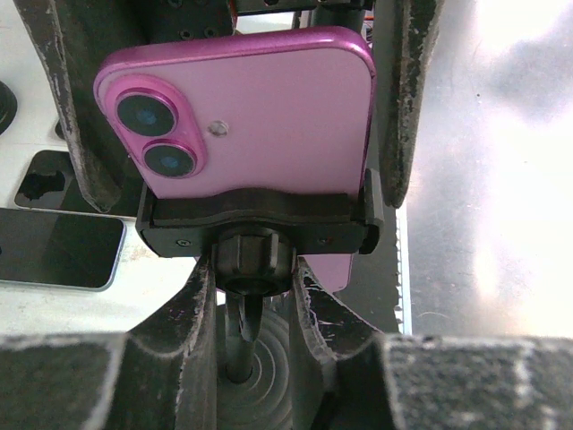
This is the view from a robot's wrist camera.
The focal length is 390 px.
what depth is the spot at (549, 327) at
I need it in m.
0.333

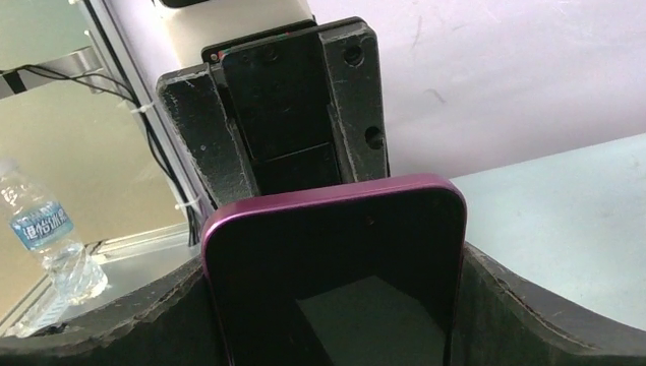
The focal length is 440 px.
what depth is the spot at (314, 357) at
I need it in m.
0.122

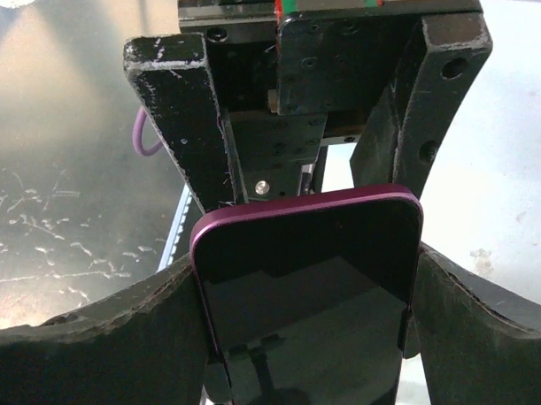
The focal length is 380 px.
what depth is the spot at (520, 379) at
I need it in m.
0.061

